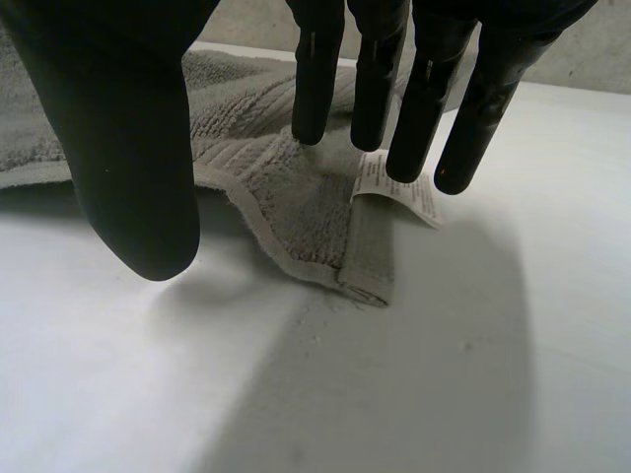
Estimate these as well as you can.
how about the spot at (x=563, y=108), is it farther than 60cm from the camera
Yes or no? no
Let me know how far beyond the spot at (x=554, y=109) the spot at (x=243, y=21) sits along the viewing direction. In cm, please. Around 18.7cm, I think.
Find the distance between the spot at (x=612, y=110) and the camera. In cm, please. 46.7cm from the camera.
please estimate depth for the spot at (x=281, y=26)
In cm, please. Its depth is about 63.2cm.
